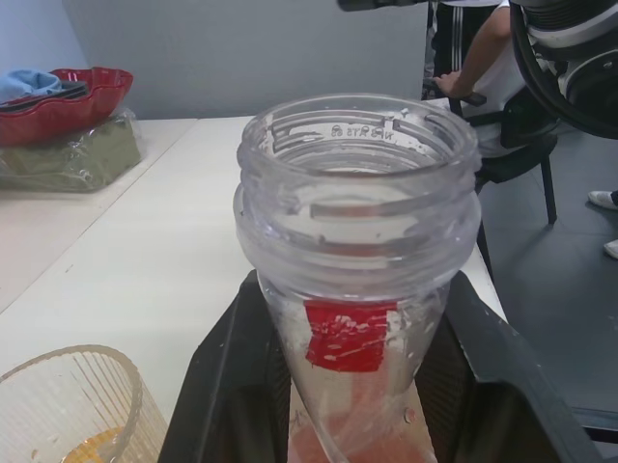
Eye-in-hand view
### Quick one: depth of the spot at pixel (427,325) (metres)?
0.063 metres.

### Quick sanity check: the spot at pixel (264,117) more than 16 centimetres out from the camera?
Nope.

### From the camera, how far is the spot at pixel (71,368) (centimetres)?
15.7 centimetres.

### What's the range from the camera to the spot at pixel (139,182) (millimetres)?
481 millimetres.

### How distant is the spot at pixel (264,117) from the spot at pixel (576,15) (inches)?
9.1 inches.

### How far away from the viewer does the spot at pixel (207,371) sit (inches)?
2.3 inches.

